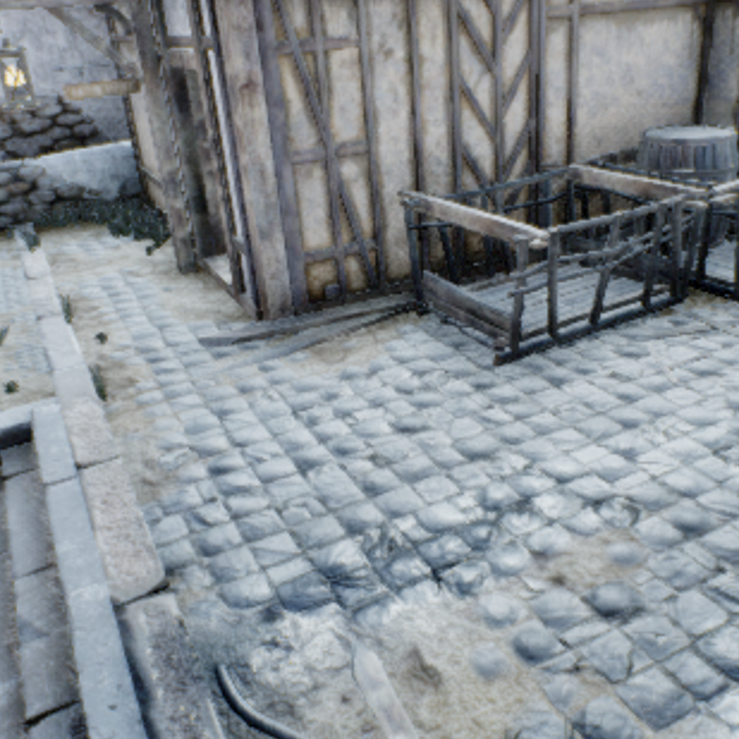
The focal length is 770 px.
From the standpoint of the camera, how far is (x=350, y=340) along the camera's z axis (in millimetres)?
6636

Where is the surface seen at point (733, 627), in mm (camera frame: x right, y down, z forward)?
(1639, 1155, 3406)

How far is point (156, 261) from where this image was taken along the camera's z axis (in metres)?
9.23

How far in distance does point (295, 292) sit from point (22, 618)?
11.9ft

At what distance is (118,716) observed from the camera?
10.8ft

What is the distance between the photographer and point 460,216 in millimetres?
6114

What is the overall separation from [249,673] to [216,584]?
2.12 ft

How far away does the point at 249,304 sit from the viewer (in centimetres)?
728

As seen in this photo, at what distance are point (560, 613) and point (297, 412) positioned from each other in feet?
8.42

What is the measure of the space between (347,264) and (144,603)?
13.2 ft

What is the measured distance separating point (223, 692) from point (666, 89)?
7473mm

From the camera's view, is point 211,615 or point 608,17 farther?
point 608,17

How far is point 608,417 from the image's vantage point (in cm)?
512

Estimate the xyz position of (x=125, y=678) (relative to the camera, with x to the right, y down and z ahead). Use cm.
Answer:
(-106, 135, 346)

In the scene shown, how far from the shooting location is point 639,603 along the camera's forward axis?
359 centimetres

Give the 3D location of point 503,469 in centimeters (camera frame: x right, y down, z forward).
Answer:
(83, 61, 467)

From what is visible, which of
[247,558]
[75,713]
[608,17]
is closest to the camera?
[75,713]

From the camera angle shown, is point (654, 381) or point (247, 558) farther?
point (654, 381)

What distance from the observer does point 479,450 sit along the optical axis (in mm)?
4891

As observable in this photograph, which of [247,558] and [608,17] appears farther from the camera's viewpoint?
[608,17]

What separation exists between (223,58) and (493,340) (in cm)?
317

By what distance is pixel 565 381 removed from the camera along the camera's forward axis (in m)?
5.63

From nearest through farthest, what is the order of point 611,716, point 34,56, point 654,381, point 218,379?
point 611,716, point 654,381, point 218,379, point 34,56
